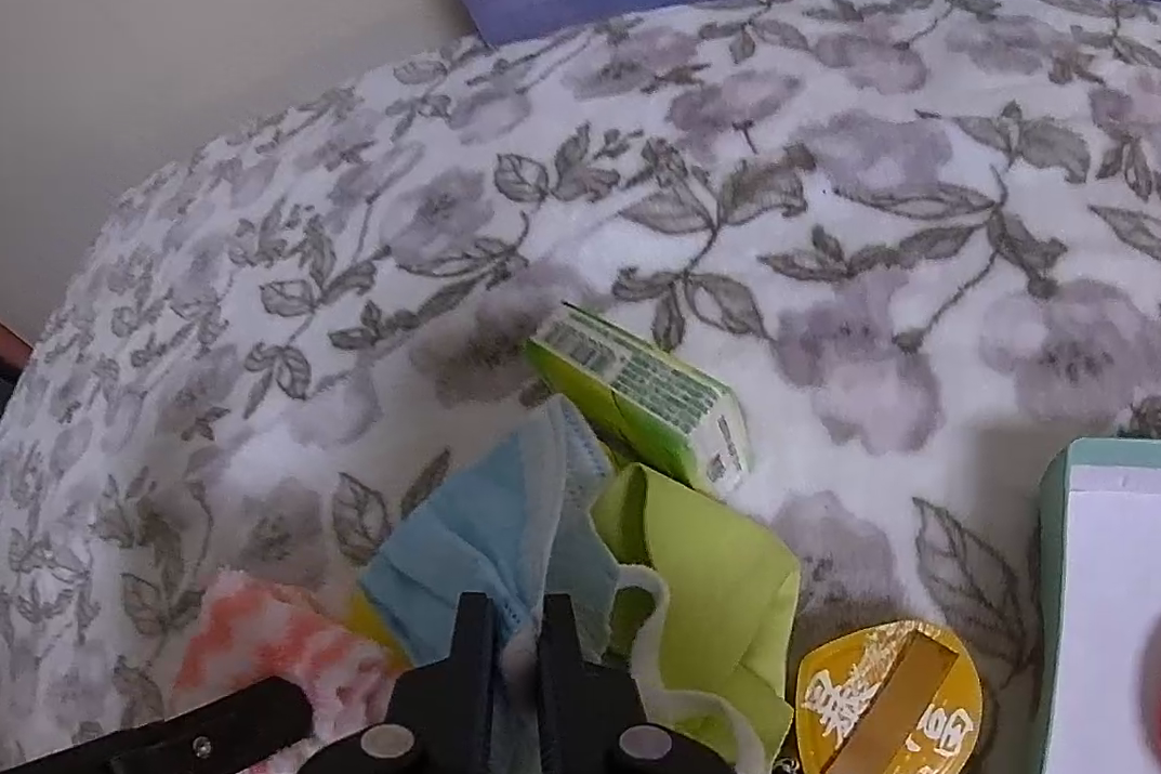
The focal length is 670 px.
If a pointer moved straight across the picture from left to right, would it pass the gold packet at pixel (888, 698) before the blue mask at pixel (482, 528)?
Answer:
no
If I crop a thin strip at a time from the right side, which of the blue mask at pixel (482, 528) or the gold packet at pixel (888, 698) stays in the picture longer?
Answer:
the blue mask
